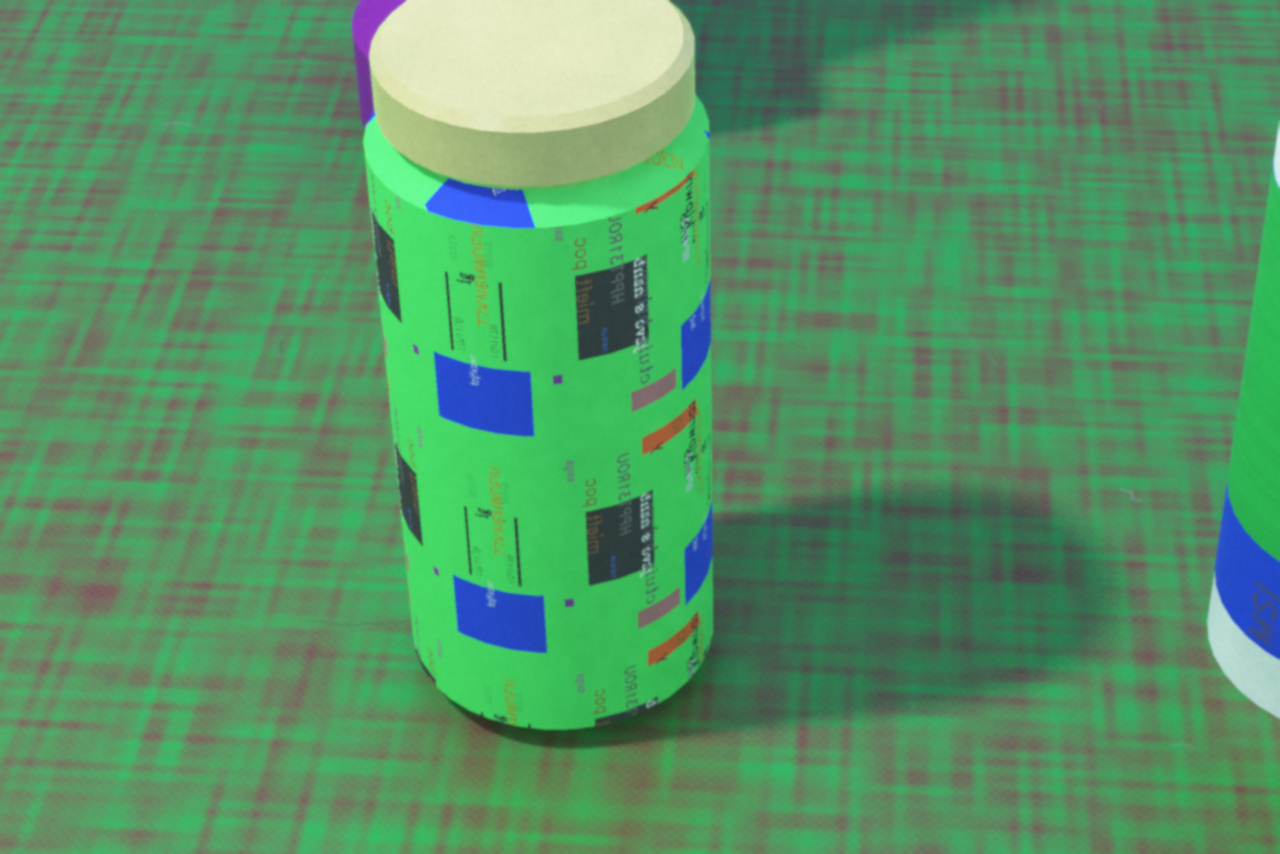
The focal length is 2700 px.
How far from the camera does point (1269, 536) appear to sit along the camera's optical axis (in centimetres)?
53.4

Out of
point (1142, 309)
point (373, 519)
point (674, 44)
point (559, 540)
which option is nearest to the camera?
point (674, 44)

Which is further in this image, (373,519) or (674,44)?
(373,519)

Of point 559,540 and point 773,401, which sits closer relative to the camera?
point 559,540

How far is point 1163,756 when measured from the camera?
1.797ft

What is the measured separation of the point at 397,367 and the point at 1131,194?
268 millimetres

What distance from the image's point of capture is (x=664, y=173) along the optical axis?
0.483 meters

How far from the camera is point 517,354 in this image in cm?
49.1

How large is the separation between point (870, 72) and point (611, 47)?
290 mm

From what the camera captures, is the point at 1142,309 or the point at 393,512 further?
the point at 1142,309

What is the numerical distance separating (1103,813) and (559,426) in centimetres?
13.6

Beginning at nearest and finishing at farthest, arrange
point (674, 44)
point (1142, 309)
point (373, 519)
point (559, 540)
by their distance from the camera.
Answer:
point (674, 44), point (559, 540), point (373, 519), point (1142, 309)

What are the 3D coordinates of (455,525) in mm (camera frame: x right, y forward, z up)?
(-36, 523, -19)

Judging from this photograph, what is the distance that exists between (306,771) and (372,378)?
0.435ft

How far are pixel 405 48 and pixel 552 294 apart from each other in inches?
2.02

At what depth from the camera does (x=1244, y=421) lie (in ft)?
1.755

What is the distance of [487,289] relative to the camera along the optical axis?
0.483 metres

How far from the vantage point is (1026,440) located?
629 millimetres

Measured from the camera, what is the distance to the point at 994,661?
571 mm

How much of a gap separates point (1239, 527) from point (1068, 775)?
2.39 inches

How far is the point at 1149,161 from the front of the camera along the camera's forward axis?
722 mm

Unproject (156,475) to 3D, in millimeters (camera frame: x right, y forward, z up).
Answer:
(-112, 626, -11)

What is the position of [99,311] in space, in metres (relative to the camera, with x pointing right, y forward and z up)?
(-0.136, 0.678, 0.029)
